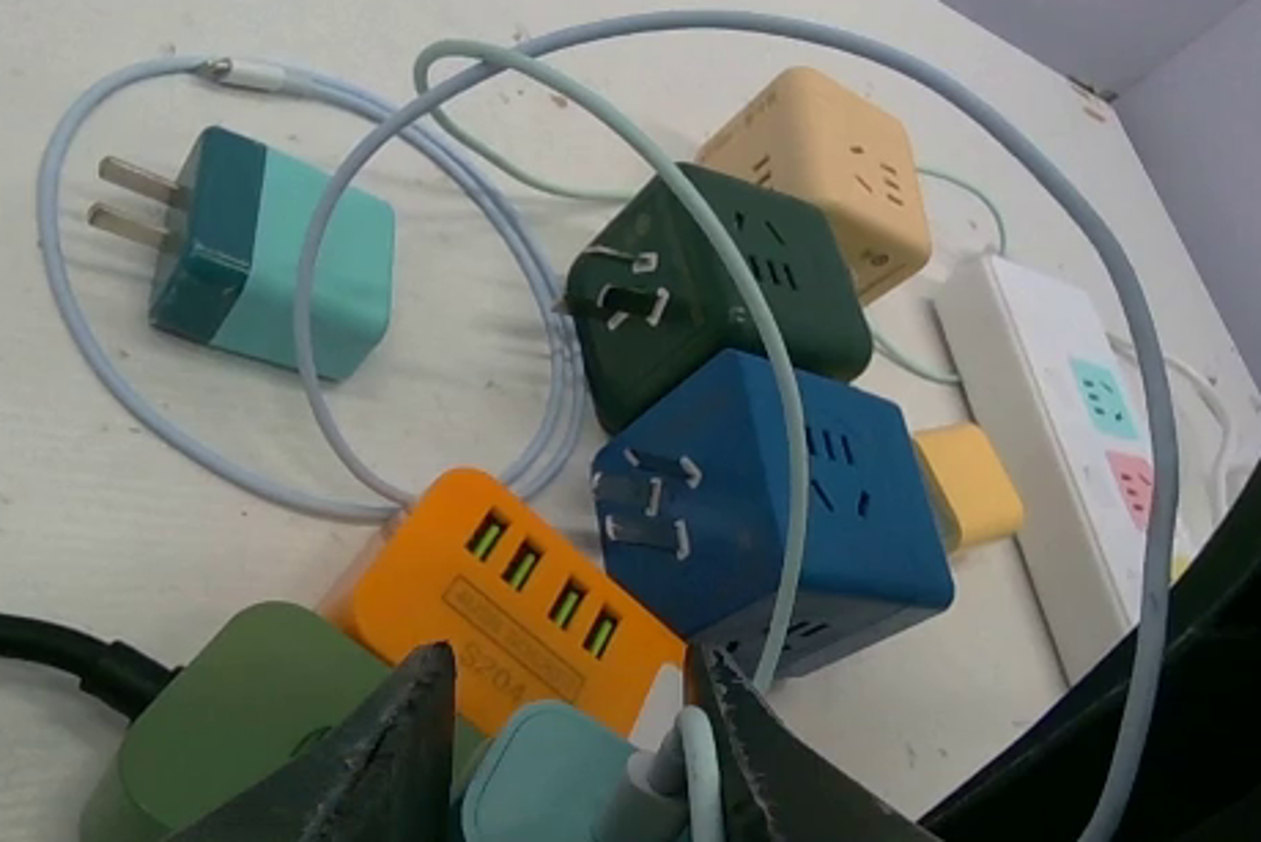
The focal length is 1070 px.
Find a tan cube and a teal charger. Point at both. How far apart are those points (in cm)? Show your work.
Tan cube: at (810, 141), depth: about 32.1 cm
Teal charger: at (242, 198), depth: about 21.7 cm
Difference in the image plane: about 14.1 cm
Depth difference = 32.1 - 21.7 = 10.4 cm
Straight-line distance = sqrt(difference in the image plane^2 + depth difference^2) = sqrt(14.1^2 + 10.4^2) = 17.5 cm
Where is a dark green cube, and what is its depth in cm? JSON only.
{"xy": [645, 335], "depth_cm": 27.4}
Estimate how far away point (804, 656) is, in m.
0.268
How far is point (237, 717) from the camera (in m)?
0.168
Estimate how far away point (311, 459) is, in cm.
23.1
